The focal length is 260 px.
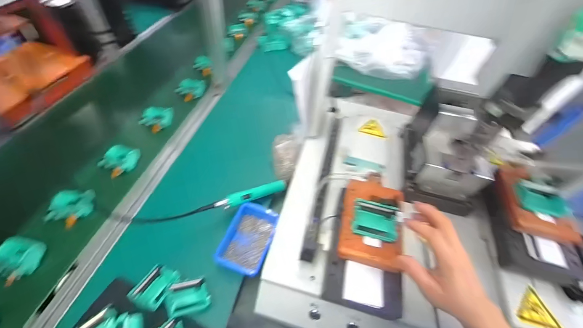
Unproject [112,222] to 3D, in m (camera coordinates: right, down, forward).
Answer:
(-0.420, 0.137, 0.601)

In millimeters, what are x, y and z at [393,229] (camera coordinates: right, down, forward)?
(167, 108, 419)

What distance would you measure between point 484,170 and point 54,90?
1.22 meters

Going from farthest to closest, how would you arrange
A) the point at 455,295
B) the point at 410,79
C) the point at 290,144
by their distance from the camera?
1. the point at 410,79
2. the point at 290,144
3. the point at 455,295

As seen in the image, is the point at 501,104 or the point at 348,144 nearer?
the point at 501,104

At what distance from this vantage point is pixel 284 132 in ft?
2.63

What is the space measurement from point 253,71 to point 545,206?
0.94 meters

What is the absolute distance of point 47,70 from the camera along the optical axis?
824 mm

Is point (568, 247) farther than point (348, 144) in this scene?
No

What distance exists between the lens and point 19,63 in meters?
0.78

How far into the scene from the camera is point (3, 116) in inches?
28.90

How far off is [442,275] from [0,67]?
1.19 m

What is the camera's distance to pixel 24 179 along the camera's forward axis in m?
0.77

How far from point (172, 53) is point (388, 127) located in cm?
106.9

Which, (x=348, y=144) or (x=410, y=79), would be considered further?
(x=410, y=79)

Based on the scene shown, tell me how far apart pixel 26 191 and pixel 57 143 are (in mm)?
169

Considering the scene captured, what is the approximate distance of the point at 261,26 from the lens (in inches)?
49.79

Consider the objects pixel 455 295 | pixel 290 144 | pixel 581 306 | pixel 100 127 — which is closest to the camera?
pixel 455 295

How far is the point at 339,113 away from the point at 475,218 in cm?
41.9

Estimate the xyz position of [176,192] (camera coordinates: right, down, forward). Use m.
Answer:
(-0.335, 0.082, 0.742)

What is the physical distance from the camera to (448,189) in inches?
20.33

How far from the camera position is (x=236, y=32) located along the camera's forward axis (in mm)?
1183

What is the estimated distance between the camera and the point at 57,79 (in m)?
0.84
